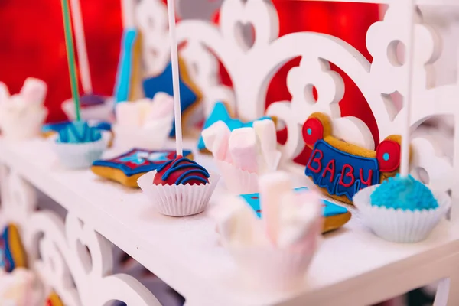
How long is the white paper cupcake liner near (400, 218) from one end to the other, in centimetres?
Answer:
4.8 centimetres
